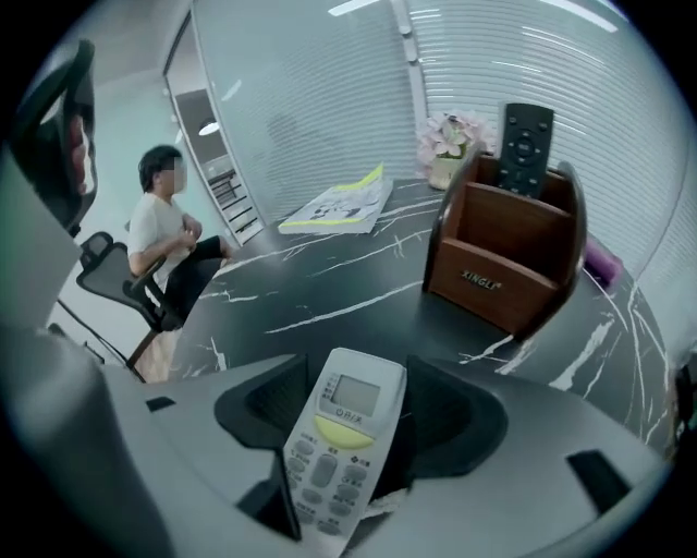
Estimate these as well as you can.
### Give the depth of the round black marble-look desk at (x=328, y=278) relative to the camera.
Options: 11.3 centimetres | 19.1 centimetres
19.1 centimetres

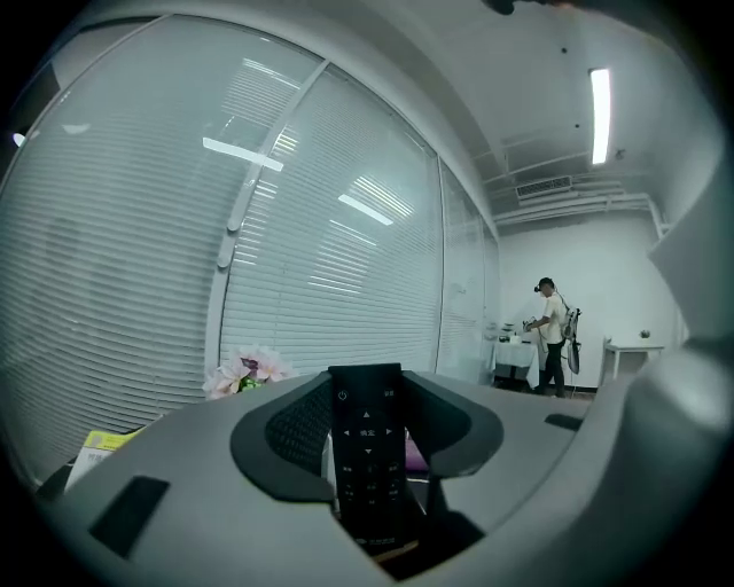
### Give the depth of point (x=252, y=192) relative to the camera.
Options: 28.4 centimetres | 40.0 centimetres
40.0 centimetres

